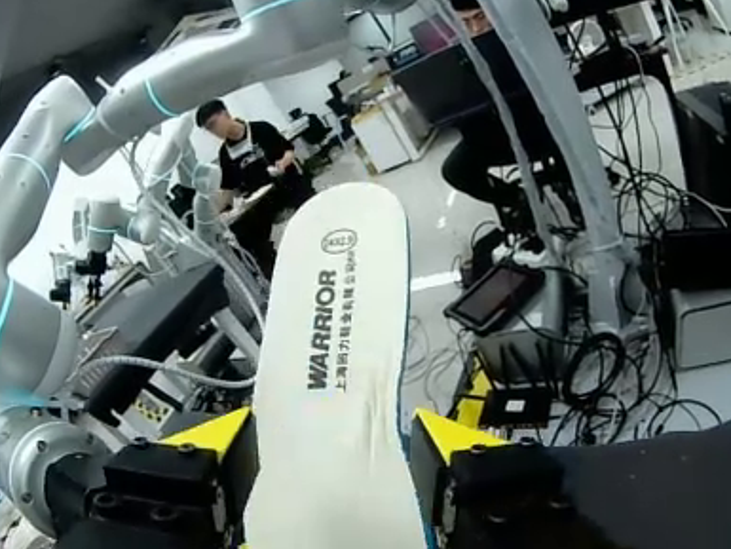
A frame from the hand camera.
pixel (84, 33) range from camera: 291.1 cm
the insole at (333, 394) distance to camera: 14.7 cm
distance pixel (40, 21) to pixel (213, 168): 307.3 cm
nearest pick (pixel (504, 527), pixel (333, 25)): Pixel (504, 527)
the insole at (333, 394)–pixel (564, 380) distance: 104.9 cm
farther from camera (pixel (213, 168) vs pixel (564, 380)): Pixel (213, 168)
